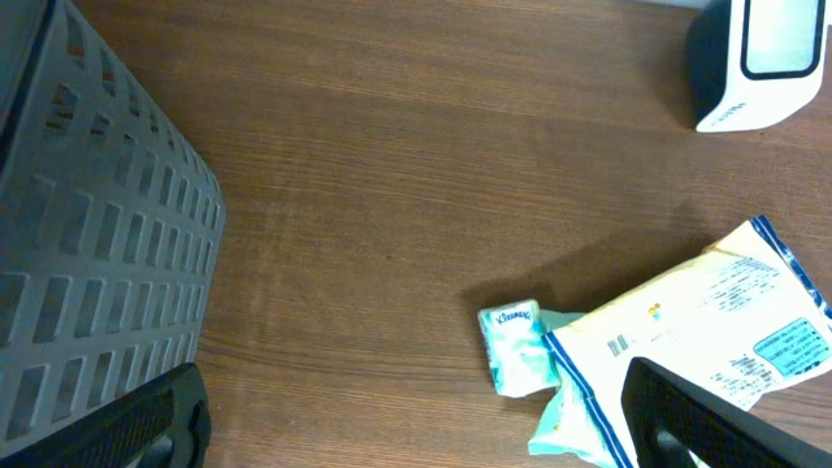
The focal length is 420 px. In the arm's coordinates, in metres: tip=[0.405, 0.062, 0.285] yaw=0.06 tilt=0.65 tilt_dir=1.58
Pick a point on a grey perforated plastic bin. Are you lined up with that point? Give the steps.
Grey perforated plastic bin: at (113, 208)
Spot straight below the gripper: (403, 333)
Error right in the image: about -0.147 m
Error up in the image: about 0.067 m
Image right, in the arm's axes = (cos(yaw), sin(yaw)) = (cos(0.06), sin(0.06)) = (0.998, 0.060)
Image up, in the arm's axes = (-sin(yaw), cos(yaw)) = (-0.060, 0.998)
Move = error right * image right + error up * image up = -0.147 * (0.998, 0.060) + 0.067 * (-0.060, 0.998) = (-0.151, 0.058) m
Goal = tip + move = (0.405, 0.062) + (-0.151, 0.058) = (0.254, 0.120) m
Distance to move = sqrt((-0.151)^2 + 0.058^2) = 0.162 m
Lined up (within 0.02 m)? 0.162 >= 0.02, so no
